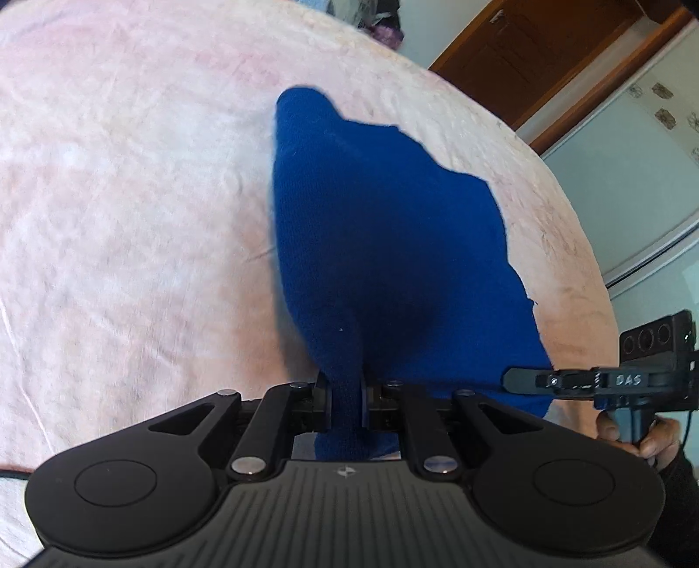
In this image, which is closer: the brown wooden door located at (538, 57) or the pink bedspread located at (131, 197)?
pink bedspread
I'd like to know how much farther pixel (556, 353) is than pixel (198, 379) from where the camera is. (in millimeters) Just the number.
189
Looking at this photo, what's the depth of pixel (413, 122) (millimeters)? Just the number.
405
